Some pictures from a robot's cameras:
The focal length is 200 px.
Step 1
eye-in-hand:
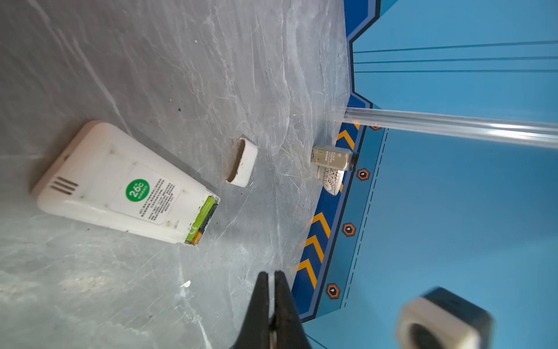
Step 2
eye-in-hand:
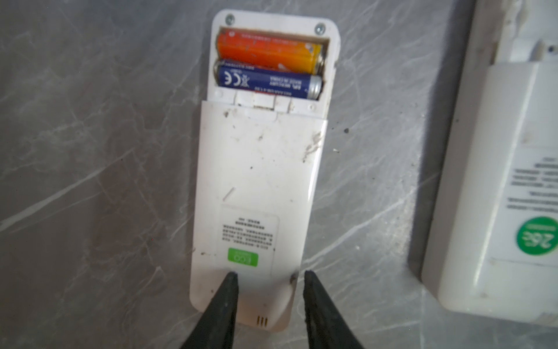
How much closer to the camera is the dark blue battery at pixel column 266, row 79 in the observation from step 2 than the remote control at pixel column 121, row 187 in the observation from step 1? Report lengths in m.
0.044 m
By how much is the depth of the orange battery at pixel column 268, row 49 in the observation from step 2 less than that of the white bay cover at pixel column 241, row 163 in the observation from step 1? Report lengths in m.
0.151 m
